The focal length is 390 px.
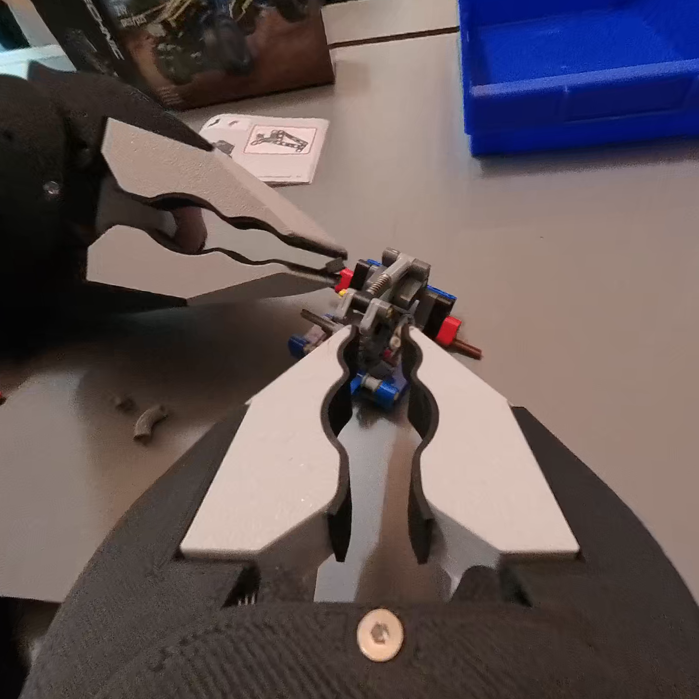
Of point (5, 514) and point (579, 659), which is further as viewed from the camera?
point (5, 514)

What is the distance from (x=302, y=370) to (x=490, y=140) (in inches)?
10.52

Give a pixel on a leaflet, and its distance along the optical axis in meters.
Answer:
[277,146], 0.359 meters

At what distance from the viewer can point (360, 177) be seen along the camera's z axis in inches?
12.41

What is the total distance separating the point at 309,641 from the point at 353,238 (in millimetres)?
251

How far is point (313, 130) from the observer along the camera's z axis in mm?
371

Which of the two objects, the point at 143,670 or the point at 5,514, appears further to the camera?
the point at 5,514

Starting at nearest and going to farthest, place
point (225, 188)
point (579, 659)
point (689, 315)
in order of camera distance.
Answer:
point (579, 659), point (225, 188), point (689, 315)

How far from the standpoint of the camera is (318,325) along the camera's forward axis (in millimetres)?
185

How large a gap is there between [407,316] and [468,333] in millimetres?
48

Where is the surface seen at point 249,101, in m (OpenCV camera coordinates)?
(-0.105, -0.267, 0.440)

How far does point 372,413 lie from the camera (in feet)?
0.621

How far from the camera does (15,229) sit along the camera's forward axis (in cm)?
16.6

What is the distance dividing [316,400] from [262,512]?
0.105 ft

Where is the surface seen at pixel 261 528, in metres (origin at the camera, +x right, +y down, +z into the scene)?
(-0.015, 0.031, 0.067)

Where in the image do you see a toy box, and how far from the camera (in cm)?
(197, 11), 38.3 cm

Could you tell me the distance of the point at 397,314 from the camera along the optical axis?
6.62 inches

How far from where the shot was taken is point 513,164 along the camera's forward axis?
0.942 feet

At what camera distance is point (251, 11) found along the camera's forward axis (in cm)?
38.1
